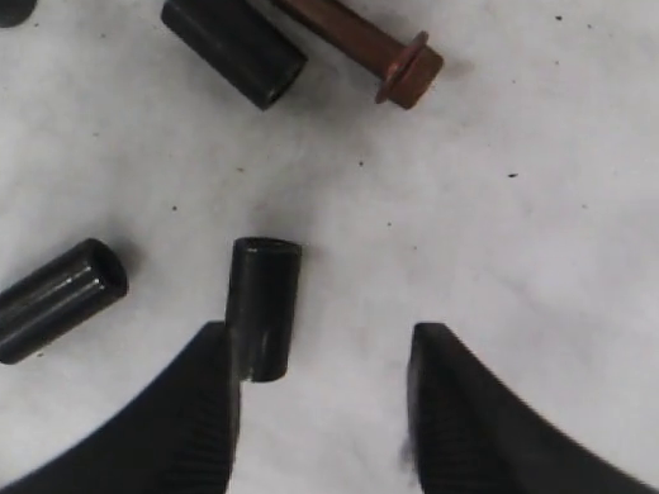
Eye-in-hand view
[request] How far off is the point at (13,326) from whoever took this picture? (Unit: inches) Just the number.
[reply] 6.1
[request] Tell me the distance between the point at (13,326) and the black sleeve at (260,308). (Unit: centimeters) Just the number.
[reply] 6.1
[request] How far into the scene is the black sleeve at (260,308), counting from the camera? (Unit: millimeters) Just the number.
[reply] 157
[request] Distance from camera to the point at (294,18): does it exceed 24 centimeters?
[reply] no
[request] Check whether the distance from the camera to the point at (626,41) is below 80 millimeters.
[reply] no
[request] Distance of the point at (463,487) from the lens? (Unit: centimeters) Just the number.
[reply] 8.6
